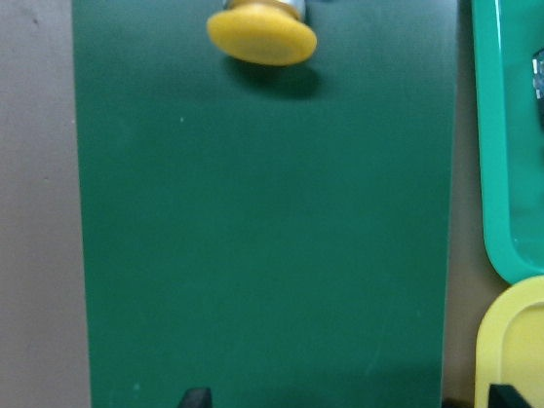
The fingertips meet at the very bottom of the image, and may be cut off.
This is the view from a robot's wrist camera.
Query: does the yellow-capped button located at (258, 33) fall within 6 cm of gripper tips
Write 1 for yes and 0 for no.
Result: 0
